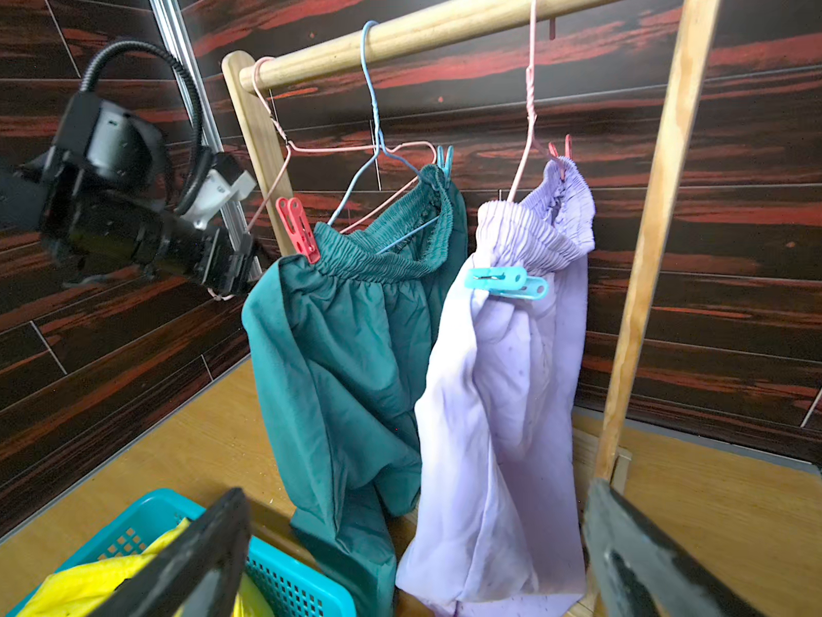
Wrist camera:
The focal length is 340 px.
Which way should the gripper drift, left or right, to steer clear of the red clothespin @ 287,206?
right
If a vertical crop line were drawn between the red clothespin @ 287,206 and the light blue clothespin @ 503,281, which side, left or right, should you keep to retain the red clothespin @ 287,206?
left
